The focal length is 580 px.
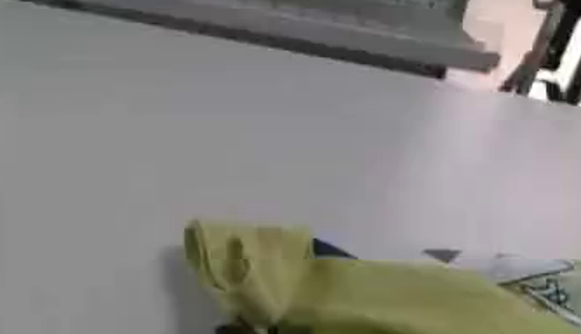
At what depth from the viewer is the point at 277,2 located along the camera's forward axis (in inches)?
45.71

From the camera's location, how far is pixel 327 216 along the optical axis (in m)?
0.33

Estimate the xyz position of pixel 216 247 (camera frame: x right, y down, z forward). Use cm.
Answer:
(-3.1, 3.4, 23.8)

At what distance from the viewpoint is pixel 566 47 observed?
4.276 ft

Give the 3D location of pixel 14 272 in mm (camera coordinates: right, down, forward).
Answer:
(-116, 44, 227)

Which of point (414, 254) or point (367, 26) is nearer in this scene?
point (414, 254)

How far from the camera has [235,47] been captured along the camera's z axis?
595mm

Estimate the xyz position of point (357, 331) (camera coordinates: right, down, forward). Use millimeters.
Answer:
(25, 64, 223)

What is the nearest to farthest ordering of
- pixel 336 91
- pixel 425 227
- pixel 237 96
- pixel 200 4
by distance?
1. pixel 425 227
2. pixel 237 96
3. pixel 336 91
4. pixel 200 4

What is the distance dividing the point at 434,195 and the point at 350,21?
0.80 meters

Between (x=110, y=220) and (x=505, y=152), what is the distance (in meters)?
0.33

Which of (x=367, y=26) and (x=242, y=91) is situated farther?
(x=367, y=26)

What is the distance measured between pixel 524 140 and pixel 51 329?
1.411ft

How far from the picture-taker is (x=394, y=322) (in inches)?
8.90

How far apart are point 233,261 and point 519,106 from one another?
460mm

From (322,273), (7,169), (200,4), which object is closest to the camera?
(322,273)

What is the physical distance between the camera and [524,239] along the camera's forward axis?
0.35 metres

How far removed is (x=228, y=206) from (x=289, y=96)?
19.7cm

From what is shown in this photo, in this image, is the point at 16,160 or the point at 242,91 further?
the point at 242,91

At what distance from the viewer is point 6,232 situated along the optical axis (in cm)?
24.9

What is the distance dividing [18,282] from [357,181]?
8.63 inches

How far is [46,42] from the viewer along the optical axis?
1.624ft

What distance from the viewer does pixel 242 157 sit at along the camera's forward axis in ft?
1.22
